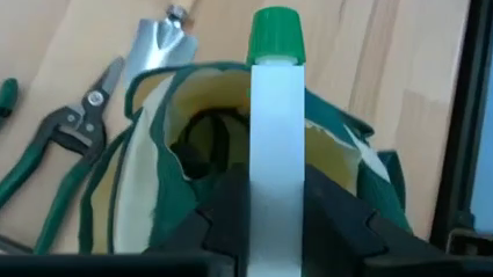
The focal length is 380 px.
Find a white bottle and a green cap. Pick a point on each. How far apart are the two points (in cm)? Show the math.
White bottle: pixel (277, 194), depth ≈ 9.3 cm
Green cap: pixel (275, 36), depth ≈ 10.1 cm
Difference in the image plane ≈ 4.1 cm
Depth difference = 10.1 - 9.3 = 0.8 cm
Total distance = sqrt(difference in the image plane^2 + depth difference^2) = sqrt(4.1^2 + 0.8^2) = 4.2 cm
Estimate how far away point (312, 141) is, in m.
0.16
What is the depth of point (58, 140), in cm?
25.9
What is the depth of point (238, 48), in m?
0.30
